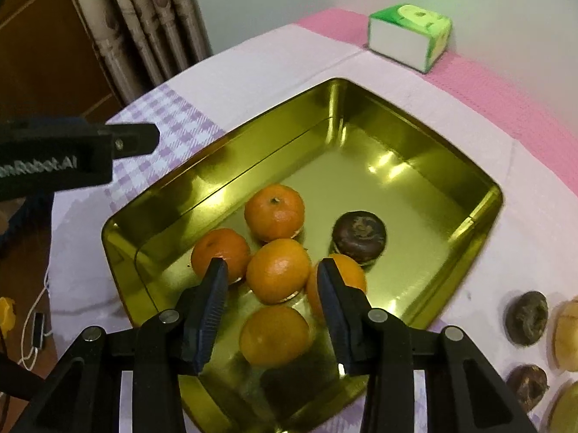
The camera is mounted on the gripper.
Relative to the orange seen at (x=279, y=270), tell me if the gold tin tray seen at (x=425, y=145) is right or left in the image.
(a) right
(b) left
(a)
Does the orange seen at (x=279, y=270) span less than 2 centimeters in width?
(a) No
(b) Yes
(a)
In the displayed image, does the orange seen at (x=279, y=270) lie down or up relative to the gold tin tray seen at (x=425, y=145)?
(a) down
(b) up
(a)
